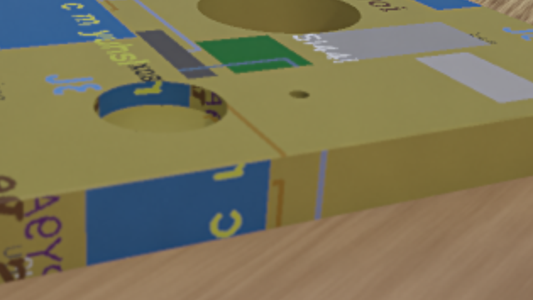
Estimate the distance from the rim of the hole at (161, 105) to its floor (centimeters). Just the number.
0.6
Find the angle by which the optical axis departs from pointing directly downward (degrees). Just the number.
65
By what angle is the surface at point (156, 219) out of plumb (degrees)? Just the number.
0
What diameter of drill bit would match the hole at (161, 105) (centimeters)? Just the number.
3.1
